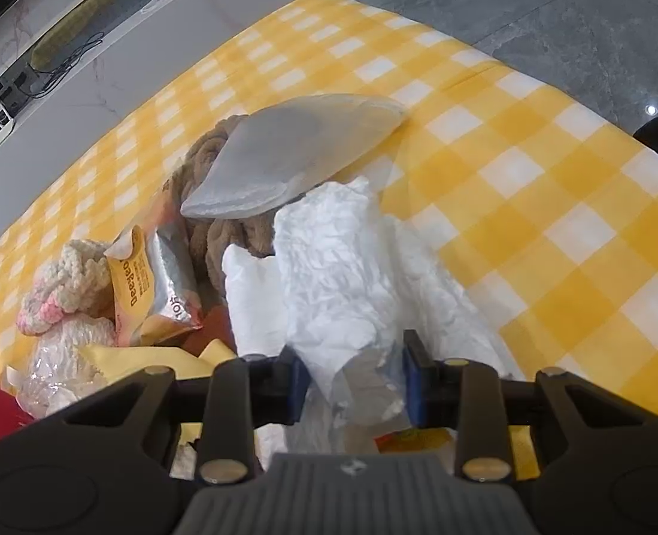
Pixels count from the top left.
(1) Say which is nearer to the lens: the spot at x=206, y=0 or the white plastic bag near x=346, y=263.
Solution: white plastic bag near x=346, y=263
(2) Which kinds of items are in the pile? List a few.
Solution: crumpled white material, shiny printed packet, brown fabric, knitted item, clear plastic
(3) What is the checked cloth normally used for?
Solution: covering a table
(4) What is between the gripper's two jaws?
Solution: crumpled white material
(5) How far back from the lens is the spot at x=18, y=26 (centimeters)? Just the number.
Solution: 129.1
